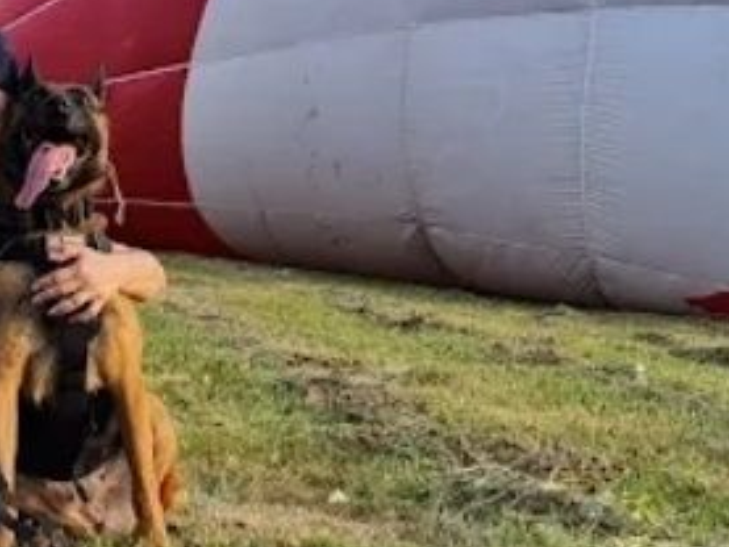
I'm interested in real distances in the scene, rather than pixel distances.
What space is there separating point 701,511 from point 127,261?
140cm

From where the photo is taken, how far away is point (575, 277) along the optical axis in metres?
7.83

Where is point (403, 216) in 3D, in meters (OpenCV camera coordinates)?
(0.15, -0.23, 8.23)

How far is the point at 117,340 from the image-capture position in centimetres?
305

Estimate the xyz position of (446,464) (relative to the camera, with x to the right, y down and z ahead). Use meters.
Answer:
(0.16, 0.38, 4.20)

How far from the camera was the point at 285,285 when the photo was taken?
8146 millimetres

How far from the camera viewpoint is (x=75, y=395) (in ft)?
10.2

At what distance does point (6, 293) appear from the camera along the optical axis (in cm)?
298

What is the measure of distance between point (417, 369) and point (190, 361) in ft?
2.09

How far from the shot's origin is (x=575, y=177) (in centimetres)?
762

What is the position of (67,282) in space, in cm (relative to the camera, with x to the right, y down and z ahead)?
(-43, 1, 295)

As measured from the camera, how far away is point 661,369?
6080mm

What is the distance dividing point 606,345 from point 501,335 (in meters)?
0.35

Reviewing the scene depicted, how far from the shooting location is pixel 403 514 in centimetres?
372

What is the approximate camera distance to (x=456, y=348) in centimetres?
629
